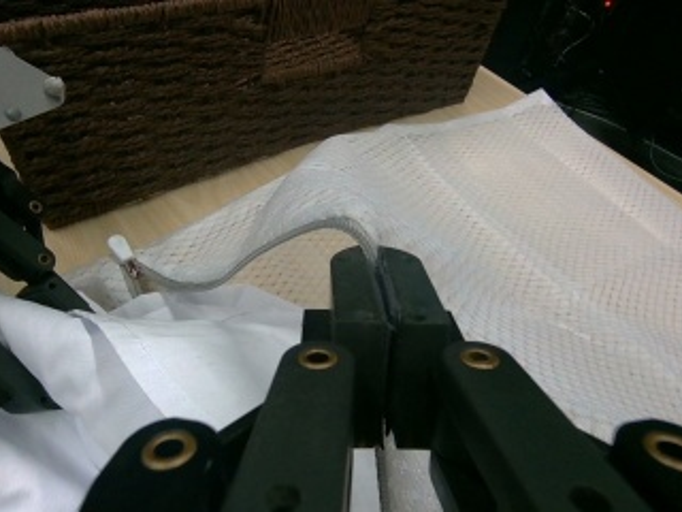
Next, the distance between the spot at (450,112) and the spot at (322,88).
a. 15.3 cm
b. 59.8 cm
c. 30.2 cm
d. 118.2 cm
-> a.
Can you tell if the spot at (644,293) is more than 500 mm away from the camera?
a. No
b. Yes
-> a.
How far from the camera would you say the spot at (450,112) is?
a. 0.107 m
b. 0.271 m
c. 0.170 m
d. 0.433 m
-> d.
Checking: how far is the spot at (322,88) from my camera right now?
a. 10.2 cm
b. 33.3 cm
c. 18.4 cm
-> b.
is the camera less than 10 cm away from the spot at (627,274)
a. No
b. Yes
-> a.
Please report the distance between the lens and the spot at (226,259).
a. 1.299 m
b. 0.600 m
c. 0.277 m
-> c.
